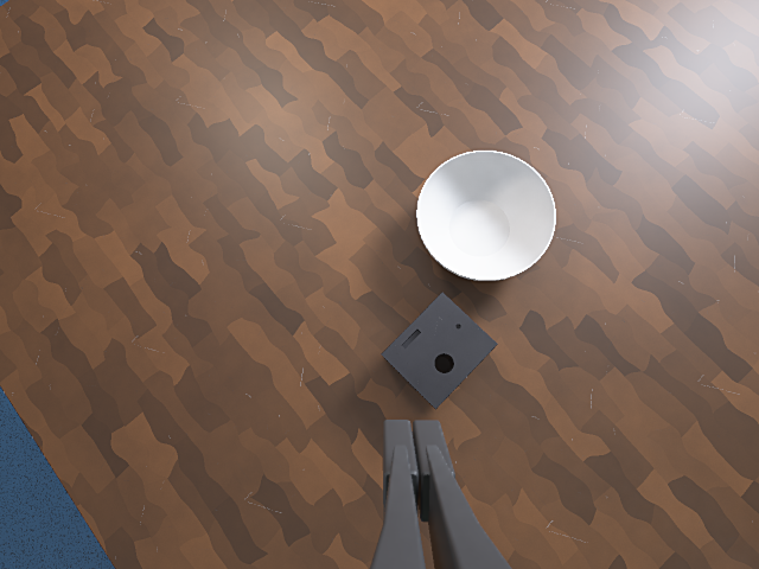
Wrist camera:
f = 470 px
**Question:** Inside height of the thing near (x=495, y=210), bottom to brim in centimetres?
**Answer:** 4 centimetres

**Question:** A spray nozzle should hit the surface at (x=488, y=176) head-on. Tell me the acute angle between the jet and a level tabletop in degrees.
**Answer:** 46°

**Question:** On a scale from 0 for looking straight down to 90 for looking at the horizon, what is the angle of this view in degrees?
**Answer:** 13°

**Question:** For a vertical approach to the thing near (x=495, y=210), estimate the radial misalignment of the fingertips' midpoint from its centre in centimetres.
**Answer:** 18 centimetres

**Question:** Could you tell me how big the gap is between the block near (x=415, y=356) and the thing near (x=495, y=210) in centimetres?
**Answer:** 2 centimetres

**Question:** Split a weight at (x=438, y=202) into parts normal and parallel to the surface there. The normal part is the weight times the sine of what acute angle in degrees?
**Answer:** 49°

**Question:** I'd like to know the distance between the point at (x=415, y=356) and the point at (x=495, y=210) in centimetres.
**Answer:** 17 centimetres

